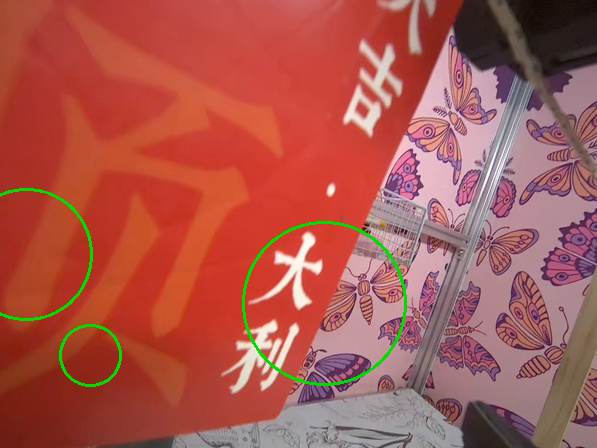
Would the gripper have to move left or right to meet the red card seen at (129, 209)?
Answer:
Left
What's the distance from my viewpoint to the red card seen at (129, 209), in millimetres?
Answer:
Approx. 55mm
